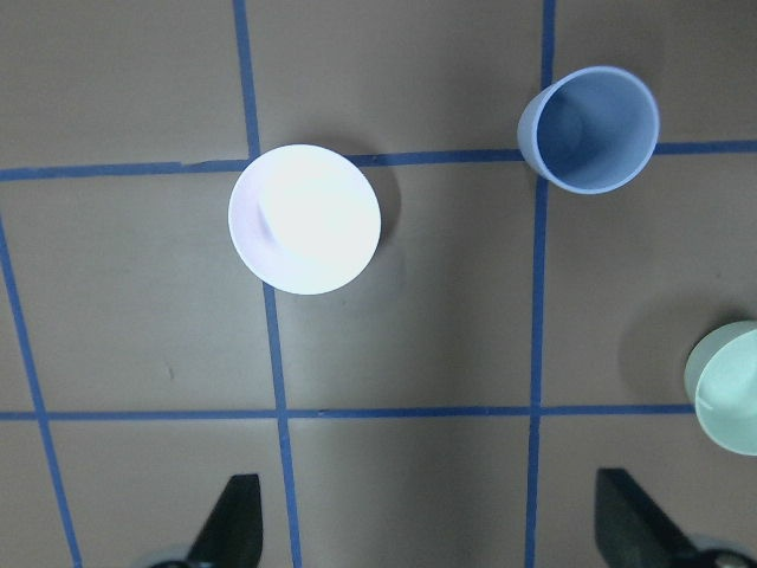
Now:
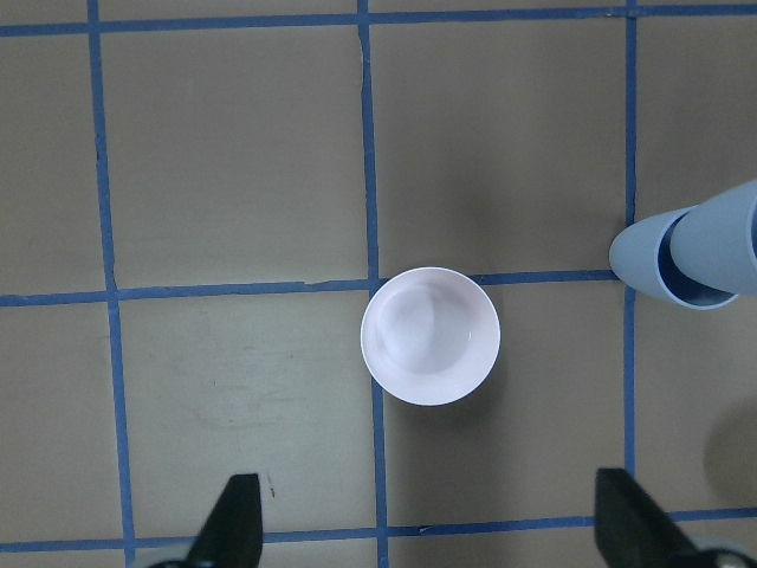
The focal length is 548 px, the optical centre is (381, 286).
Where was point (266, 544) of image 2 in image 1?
[170, 422]
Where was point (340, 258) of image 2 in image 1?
[216, 133]
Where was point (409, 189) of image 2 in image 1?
[289, 51]
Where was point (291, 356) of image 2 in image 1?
[175, 241]
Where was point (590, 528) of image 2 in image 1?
[491, 417]
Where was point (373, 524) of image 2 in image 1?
[272, 406]
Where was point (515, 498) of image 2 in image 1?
[413, 386]
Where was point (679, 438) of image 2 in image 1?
[590, 331]
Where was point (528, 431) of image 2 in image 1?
[427, 320]
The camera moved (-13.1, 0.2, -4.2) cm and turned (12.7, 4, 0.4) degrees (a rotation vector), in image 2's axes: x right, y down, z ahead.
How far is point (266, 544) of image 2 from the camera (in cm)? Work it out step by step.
Match in image 1: (170, 422)
Lens distortion: small
Corrected for the turn = (170, 422) rotated by (-12.7, -4, -0.4) degrees = (105, 570)
Disparity in x = 105 - 266 = -161 px
Pixels from centre = 105 - 381 = -276 px
Depth = (focal length × move right - pixels from centre × move ahead) / disparity = (548 × (-13.1) - (-276) × (-4.2)) / (-161) = (-7178.8 - 1159.2) / (-161) = -8338 / (-161) = 51.8 cm
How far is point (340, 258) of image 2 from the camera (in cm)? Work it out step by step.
Match in image 1: (216, 133)
Lens distortion: small
Corrected for the turn = (216, 133) rotated by (-12.7, -4, -0.4) degrees = (179, 258)
Disparity in x = 179 - 340 = -161 px
Pixels from centre = 179 - 381 = -202 px
Depth = (focal length × move right - pixels from centre × move ahead) / disparity = (548 × (-13.1) - (-202) × (-4.2)) / (-161) = (-7178.8 - 848.4) / (-161) = -8027.2 / (-161) = 49.9 cm
